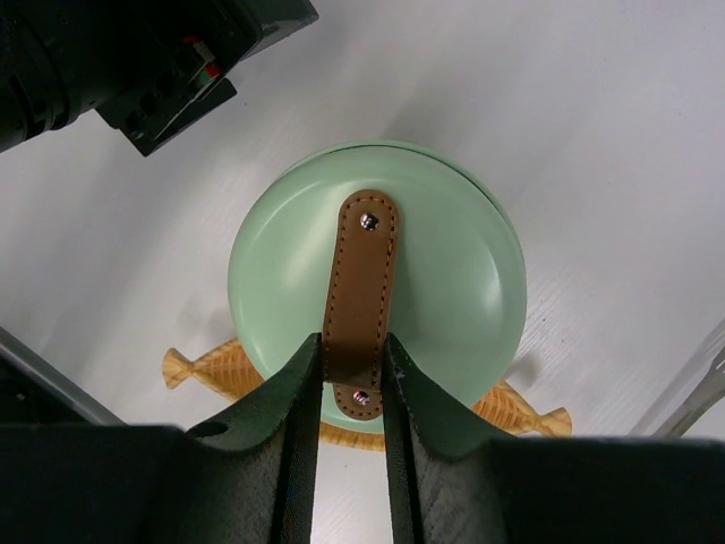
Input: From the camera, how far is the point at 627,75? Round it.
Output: Depth: 29 centimetres.
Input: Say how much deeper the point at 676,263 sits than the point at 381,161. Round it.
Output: Around 17 centimetres deeper.
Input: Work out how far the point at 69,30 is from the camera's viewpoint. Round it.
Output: 17 centimetres.
